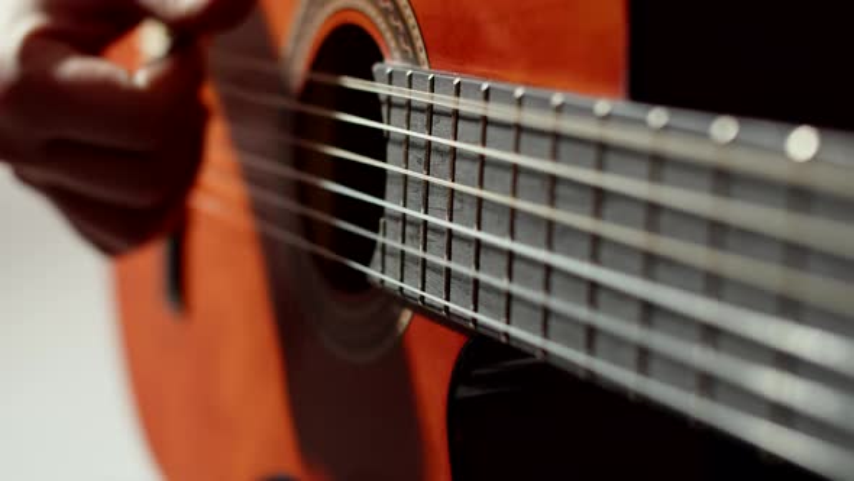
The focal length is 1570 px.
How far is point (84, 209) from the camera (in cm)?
56.0
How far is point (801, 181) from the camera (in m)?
0.337
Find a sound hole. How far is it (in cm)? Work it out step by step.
Position in the image: (337, 170)
Edges: (343, 291), (346, 25)
Span in pixels = √((346 - 343)² + (291 - 25)²) = 266 px
Actual span ≈ 8.2 cm
Depth = focal length · actual span / span in pixels = 1570 · 8.2 / 266 = 48.4 cm
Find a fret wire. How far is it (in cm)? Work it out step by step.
Position in the image: (594, 238)
Edges: (588, 354), (599, 113)
Span in pixels = √((599 - 588)² + (354 - 113)²) = 241 px
Actual span ≈ 5.7 cm
Depth = focal length · actual span / span in pixels = 1570 · 5.7 / 241 = 37.1 cm
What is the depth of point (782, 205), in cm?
34.0
